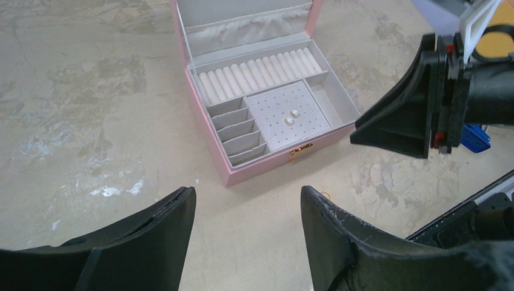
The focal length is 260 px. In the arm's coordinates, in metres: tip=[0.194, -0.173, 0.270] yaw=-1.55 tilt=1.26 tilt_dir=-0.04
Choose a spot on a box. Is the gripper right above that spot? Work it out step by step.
Box: at (273, 108)
Going straight down, the gripper lands at: (220, 236)
Error right in the picture ~ 0.063 m
Error up in the picture ~ 0.178 m
Picture right, in the arm's axes = (cos(yaw), sin(yaw)) = (cos(-1.55), sin(-1.55)) = (0.021, -1.000)
Picture up, in the arm's axes = (-sin(yaw), cos(yaw)) = (1.000, 0.021)
Move = error right * picture right + error up * picture up = 0.063 * (0.021, -1.000) + 0.178 * (1.000, 0.021) = (0.179, -0.059) m
Goal = tip + move = (0.194, -0.173) + (0.179, -0.059) = (0.373, -0.232) m
Distance to move = sqrt(0.179**2 + (-0.059)**2) = 0.188 m
Lined up (within 0.02 m)? 0.188 >= 0.02, so no
